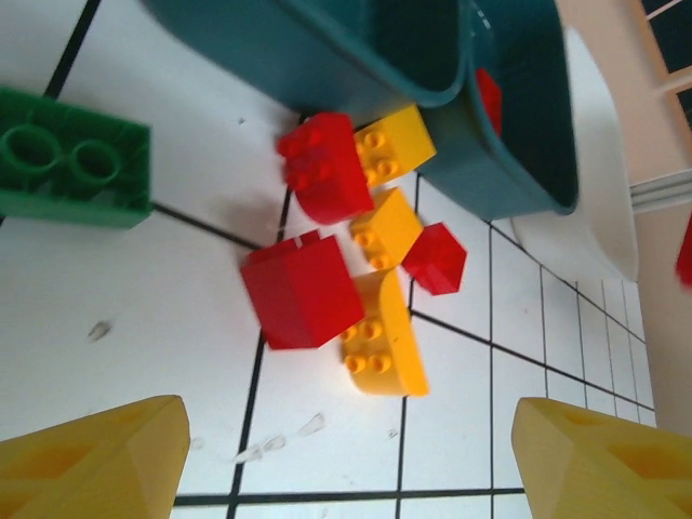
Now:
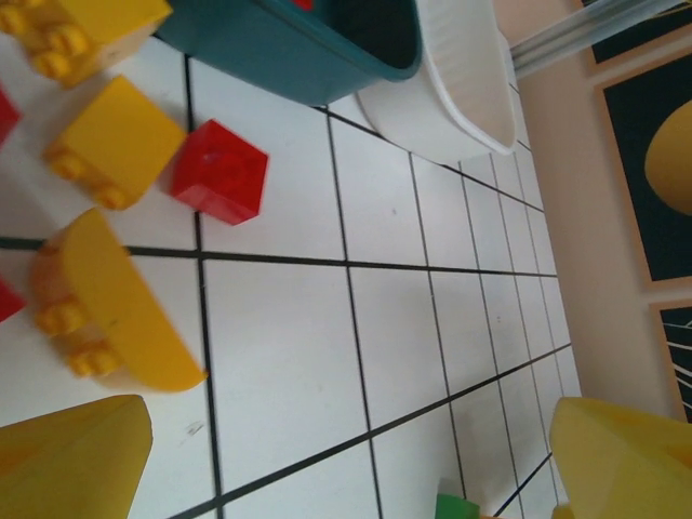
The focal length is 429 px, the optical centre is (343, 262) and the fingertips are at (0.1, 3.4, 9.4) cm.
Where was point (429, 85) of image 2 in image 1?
[579, 221]
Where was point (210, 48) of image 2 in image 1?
[441, 175]
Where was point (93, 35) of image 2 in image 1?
[403, 166]
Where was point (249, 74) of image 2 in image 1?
[453, 192]
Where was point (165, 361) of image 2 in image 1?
[413, 373]
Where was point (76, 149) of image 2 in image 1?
[374, 229]
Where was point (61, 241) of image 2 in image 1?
[376, 283]
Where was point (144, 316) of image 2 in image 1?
[407, 340]
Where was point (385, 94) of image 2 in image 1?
[541, 220]
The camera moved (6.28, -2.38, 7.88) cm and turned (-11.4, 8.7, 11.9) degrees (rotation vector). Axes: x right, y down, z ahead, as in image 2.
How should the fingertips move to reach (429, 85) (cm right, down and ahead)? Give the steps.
Same point in image 1: (579, 221)
Lens distortion: small
Corrected for the turn = (579, 221) rotated by (11.4, -8.7, -11.9) degrees = (488, 97)
Shift in x = 488 - 429 = 59 px
Pixels from centre = 488 - 343 = 145 px
Depth = (focal length × move right - pixels from centre × move ahead) / shift = (429 × 6.28 - 145 × 7.88) / 59 = (2694.12 - 1142.6) / 59 = 1551.52 / 59 = 26.3 cm
Right of the camera = (x - centre x) × depth / focal length = (429 - 343) × 26.3 / 429 = 5.3 cm
Down from the camera = (y - centre y) × depth / focal length = (85 - 262) × 26.3 / 429 = -10.9 cm
Offset = (right, down, depth) - fingertips = (5.3, -10.9, 26.3) - (0.1, 3.4, 9.4) = (5.2, -14.3, 16.9) cm
Between the fingers? no
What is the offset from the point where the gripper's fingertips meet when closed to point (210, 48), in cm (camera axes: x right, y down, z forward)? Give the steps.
Same point in image 1: (441, 175)
Lens distortion: small
Corrected for the turn = (441, 175) rotated by (11.4, -8.7, -11.9) degrees = (349, 71)
Shift in x = 349 - 210 = 139 px
Pixels from centre = 349 - 343 = 6 px
Depth = (focal length × move right - pixels from centre × move ahead) / shift = (429 × 6.28 - 6 × 7.88) / 139 = (2694.12 - 47.28) / 139 = 2646.84 / 139 = 19.0 cm
Right of the camera ≈ -6.0 cm
Down from the camera ≈ -9.6 cm
Offset = (right, down, depth) - fingertips = (-6.0, -9.6, 19.0) - (0.1, 3.4, 9.4) = (-6.1, -13.0, 9.6) cm
Between the fingers? no
